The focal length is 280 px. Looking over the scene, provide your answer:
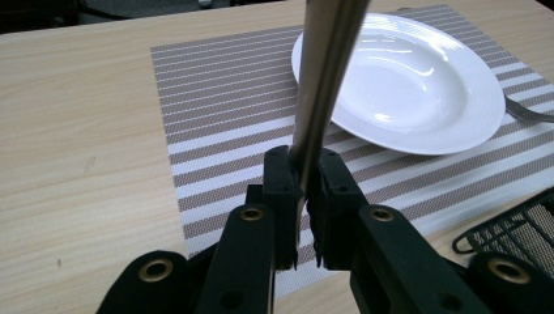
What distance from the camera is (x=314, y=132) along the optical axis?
78mm

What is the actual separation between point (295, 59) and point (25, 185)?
25.5 centimetres

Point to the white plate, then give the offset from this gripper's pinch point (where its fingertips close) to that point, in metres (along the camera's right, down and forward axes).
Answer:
[404,84], offset (0.133, -0.089, 0.202)

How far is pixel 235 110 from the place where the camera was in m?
0.284

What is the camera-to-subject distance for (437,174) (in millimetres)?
258

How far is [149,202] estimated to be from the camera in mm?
223

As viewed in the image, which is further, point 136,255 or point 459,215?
point 459,215

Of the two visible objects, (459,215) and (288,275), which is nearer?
(288,275)

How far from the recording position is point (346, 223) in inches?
3.12

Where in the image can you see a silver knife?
[323, 72]

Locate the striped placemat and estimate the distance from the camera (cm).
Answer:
[222, 98], 29.2 cm

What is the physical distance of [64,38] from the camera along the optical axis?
0.331 m

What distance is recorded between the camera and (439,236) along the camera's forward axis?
22.5cm

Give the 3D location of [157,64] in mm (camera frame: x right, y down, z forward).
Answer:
(-134, -103, 316)

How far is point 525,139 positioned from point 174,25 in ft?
1.392

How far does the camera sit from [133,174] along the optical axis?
23.6 cm

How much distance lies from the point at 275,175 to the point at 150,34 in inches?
13.45

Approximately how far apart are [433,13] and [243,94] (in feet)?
1.108

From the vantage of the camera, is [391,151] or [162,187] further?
[391,151]

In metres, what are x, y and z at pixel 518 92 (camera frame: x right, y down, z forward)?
(0.286, -0.077, 0.334)
